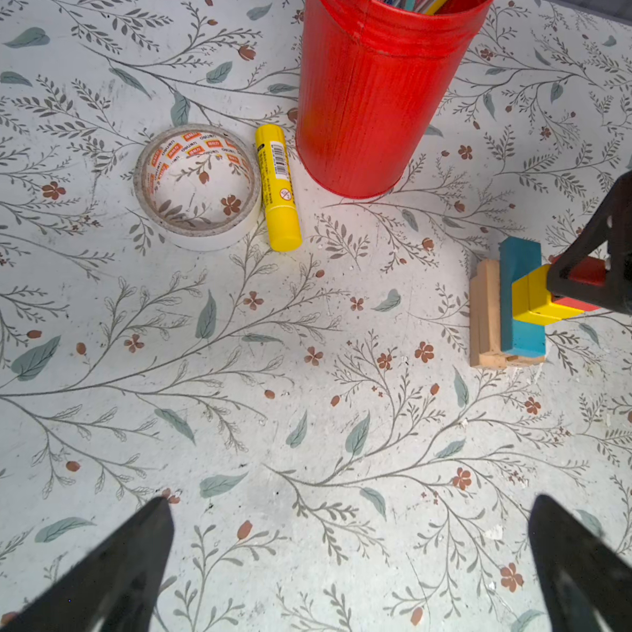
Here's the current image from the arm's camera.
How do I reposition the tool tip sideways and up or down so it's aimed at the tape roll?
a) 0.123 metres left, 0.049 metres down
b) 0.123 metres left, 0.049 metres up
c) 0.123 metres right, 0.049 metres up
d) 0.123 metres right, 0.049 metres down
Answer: b)
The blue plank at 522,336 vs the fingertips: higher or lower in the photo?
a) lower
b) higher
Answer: b)
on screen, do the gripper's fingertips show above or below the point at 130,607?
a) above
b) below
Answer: a)
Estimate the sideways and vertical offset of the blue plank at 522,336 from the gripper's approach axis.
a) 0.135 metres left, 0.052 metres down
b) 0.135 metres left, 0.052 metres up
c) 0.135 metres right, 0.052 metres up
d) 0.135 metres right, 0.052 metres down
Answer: d)
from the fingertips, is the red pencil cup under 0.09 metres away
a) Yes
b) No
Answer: b)
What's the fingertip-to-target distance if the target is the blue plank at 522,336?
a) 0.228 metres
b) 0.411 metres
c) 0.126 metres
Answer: a)
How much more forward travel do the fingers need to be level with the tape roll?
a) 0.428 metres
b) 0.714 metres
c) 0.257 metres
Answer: c)
